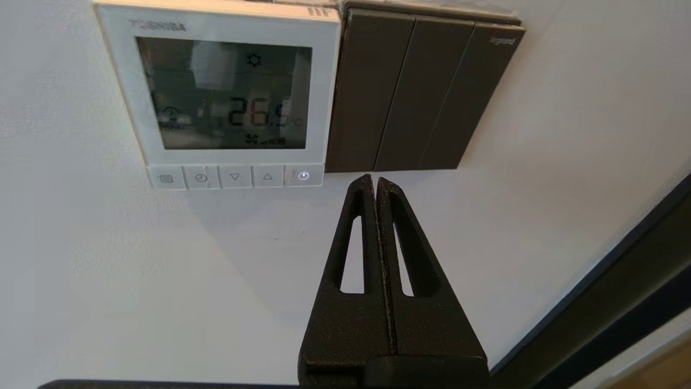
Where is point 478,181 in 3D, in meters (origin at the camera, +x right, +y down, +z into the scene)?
(0.090, -0.012, 0.243)

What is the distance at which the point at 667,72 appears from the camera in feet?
0.70

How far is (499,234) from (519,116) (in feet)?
0.39

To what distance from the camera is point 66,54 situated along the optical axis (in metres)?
0.14

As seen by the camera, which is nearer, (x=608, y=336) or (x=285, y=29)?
(x=285, y=29)

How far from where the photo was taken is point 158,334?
0.29 metres

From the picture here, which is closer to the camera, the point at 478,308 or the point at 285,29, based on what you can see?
the point at 285,29

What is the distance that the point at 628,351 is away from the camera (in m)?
0.63

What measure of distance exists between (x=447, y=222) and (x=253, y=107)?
0.570 ft

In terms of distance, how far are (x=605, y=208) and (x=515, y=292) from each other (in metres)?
0.13

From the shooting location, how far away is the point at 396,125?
7.15 inches

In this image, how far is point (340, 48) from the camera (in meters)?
0.15

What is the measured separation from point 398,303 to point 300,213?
0.511ft

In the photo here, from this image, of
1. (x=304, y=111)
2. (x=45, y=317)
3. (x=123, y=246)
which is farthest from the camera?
(x=45, y=317)

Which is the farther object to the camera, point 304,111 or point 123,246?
point 123,246

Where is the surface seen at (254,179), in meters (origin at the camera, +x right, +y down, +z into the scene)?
(-0.048, -0.010, 0.180)

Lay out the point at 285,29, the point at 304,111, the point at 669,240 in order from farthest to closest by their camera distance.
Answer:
the point at 669,240 → the point at 304,111 → the point at 285,29

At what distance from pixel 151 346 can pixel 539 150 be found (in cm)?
35.0

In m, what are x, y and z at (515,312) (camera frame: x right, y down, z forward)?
(0.201, 0.136, 0.419)

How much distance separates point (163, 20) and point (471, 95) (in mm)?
141

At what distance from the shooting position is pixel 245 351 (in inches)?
13.76

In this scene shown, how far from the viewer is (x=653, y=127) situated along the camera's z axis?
24.6 cm

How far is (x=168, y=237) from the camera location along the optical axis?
220 millimetres
